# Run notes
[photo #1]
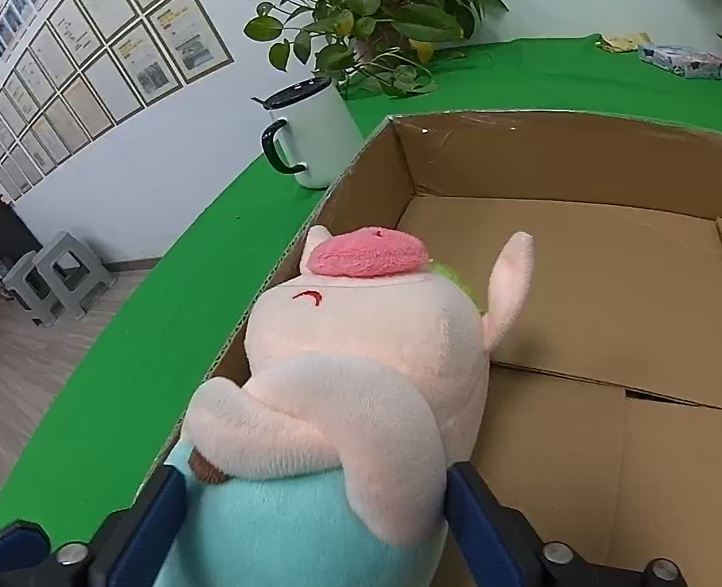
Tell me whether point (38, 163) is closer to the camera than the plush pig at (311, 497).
No.

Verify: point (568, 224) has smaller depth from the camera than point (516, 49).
Yes.

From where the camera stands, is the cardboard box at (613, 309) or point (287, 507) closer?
point (287, 507)

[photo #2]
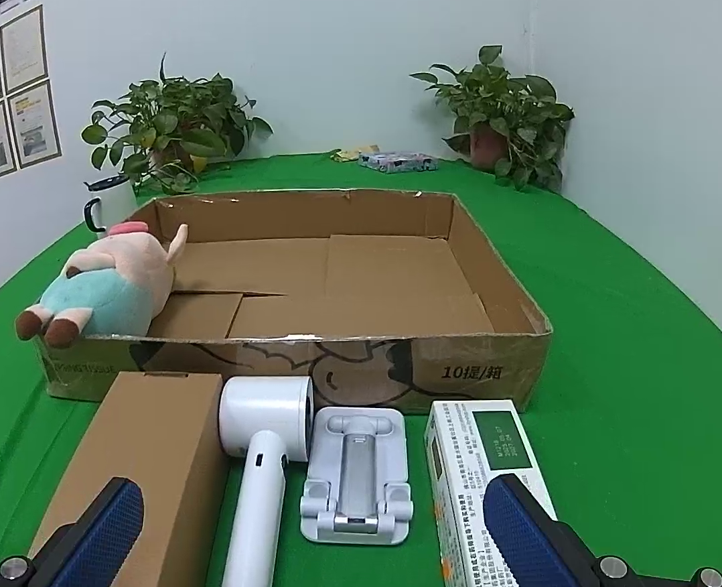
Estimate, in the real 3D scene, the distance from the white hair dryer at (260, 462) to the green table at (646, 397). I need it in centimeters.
36.0

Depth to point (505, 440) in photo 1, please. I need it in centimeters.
16.9

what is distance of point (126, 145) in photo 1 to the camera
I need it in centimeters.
157.5

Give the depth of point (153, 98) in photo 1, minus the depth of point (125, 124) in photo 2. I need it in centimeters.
19.1

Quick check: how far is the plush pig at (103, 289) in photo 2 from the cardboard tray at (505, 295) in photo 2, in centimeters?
34.6

